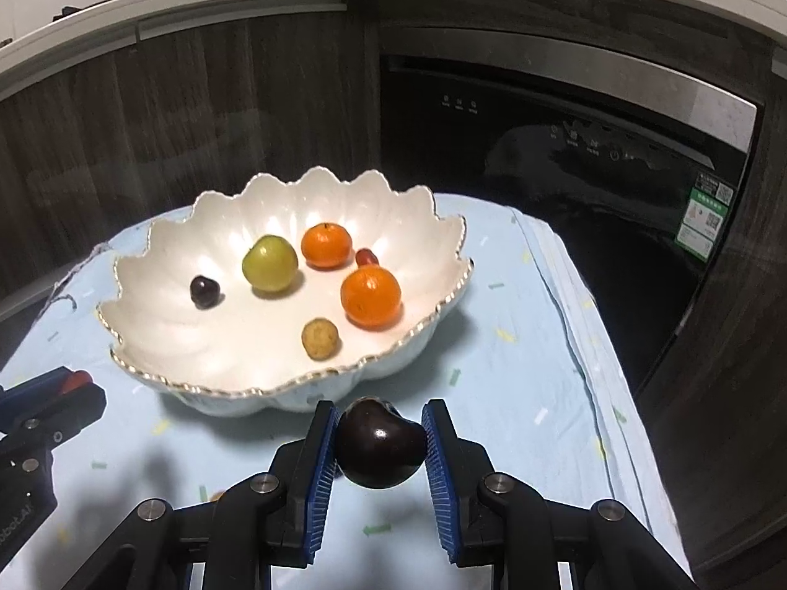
Question: Which side of the light blue cloth located at (523, 366) do I nudge, left or right, so it ends up closer to the middle of the image?
Answer: right

Question: If this image were shown on a transparent display and viewed from its back, is the blueberry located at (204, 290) to the left or right of the small orange fruit located at (369, 293)?
Answer: right

Question: To bring the blueberry toward the big dark cherry located at (379, 450), should the gripper drag it leftward in the image?
Answer: no

Question: First claim: the blueberry is not nearer the camera than the big dark cherry located at (379, 450). Second claim: the big dark cherry located at (379, 450) is not nearer the camera than the blueberry. Which is mistaken, the first claim or the second claim?
Answer: the second claim

Question: If the big dark cherry located at (379, 450) gets picked up only if it is not farther from the camera than the blueberry, does the big dark cherry located at (379, 450) get picked up?
Answer: yes

Question: If a hook dragged the light blue cloth located at (523, 366) horizontally until it lined up with the picture's centre, would it move right or left?
Answer: left

